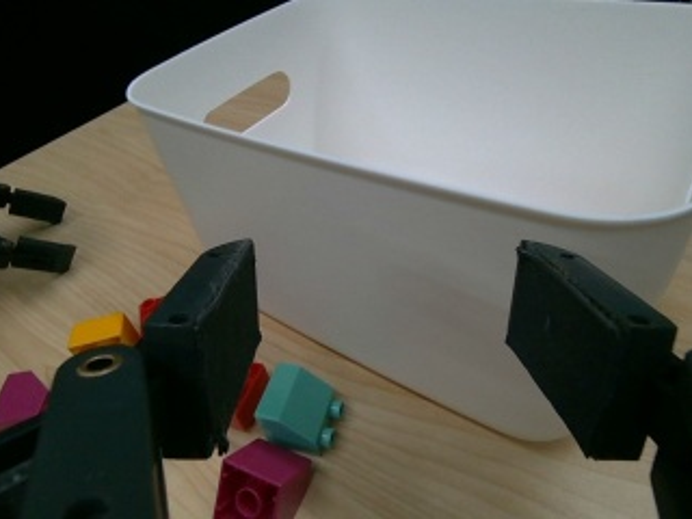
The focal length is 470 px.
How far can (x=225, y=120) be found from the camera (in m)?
0.538

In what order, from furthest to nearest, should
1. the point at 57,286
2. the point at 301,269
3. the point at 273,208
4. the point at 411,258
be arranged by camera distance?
the point at 57,286, the point at 301,269, the point at 273,208, the point at 411,258

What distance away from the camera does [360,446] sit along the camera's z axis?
0.779ft

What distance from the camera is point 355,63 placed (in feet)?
1.124

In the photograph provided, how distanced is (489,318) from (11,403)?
24.9 centimetres

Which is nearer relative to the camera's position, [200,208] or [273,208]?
[273,208]

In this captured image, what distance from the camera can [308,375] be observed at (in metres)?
0.240

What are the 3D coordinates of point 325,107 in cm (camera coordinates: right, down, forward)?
(-1.6, -11.8, 36.3)

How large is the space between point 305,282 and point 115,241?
0.785 feet

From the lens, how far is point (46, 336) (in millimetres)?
326

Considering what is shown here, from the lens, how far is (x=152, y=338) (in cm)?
7.2

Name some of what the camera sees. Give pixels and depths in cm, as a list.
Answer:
- bin wall (409, 293): 18.7 cm

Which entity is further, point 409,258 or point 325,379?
point 325,379

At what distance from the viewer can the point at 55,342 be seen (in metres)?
0.320

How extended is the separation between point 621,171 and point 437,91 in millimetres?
127

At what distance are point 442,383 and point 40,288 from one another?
319 millimetres

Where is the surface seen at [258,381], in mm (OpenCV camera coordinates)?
(-47, 65, 252)

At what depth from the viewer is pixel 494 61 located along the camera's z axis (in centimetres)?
28.8
